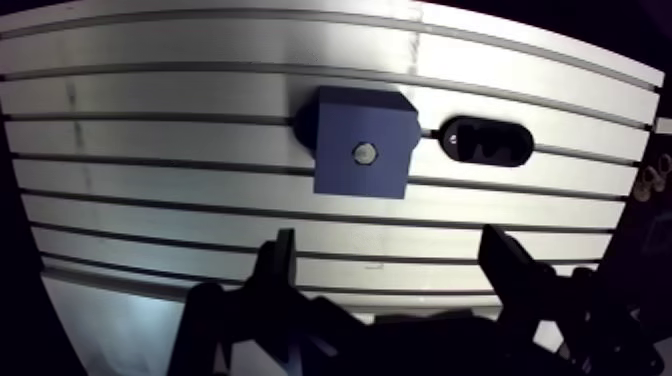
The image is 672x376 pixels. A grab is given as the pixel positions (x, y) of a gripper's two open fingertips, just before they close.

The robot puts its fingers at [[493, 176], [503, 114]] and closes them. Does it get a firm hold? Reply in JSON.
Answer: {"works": true}

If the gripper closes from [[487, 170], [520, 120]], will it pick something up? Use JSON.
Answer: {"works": true}

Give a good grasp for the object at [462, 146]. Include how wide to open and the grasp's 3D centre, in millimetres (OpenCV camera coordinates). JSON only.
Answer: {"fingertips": [[483, 171], [494, 117]], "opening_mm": 57, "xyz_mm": [165, -46, 350]}

